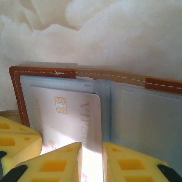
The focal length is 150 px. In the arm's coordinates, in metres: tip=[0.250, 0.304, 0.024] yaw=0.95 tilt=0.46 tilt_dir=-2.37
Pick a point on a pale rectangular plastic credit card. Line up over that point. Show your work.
Pale rectangular plastic credit card: at (72, 113)
Going straight down, the gripper lands at: (93, 148)
Error right in the image ≈ -0.014 m
Error up in the image ≈ 0.021 m
Image right, in the arm's axes = (cos(yaw), sin(yaw)) = (cos(0.95), sin(0.95)) = (0.582, 0.813)
Image up, in the arm's axes = (-sin(yaw), cos(yaw)) = (-0.813, 0.582)
Move = error right × image right + error up × image up = -0.014 × (0.582, 0.813) + 0.021 × (-0.813, 0.582) = (-0.025, 0.001) m
Target = tip + move = (0.250, 0.304) + (-0.025, 0.001) = (0.225, 0.305) m
Length of the move = √((-0.025)² + 0.001²) = 0.025 m
Lined up already (within 0.02 m)? 0.025 ≥ 0.02, so no
